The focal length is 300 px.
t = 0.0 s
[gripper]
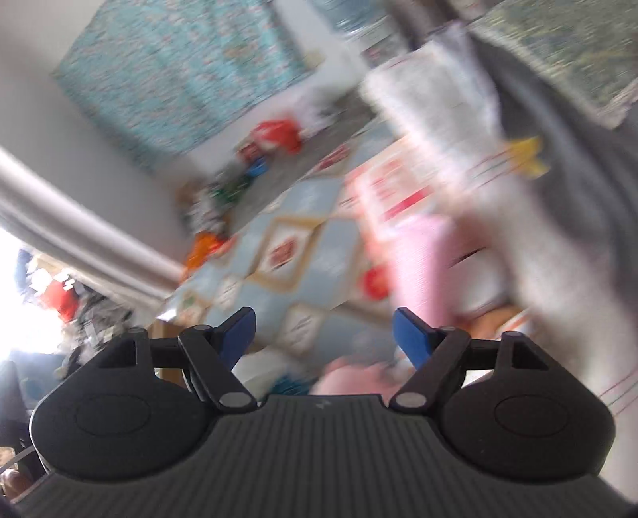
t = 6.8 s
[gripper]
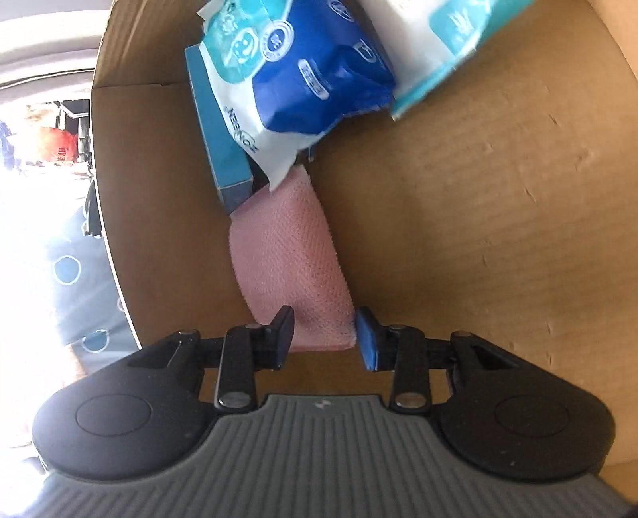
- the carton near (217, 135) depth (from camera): 15 centimetres.
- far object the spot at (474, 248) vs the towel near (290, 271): The towel near (290, 271).
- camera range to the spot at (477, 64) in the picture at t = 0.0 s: 29 centimetres.
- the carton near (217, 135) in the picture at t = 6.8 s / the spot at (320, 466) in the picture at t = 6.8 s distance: 16 centimetres.
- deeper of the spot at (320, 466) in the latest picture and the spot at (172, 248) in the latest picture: The spot at (172, 248) in the latest picture.
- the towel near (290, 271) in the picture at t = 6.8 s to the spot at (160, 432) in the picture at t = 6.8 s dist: 12 centimetres.
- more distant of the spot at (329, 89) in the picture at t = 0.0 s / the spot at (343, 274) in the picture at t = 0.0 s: The spot at (329, 89) in the picture at t = 0.0 s.
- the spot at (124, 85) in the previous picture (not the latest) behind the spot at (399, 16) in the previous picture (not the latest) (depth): 24 centimetres.
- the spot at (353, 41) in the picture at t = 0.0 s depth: 111 centimetres.
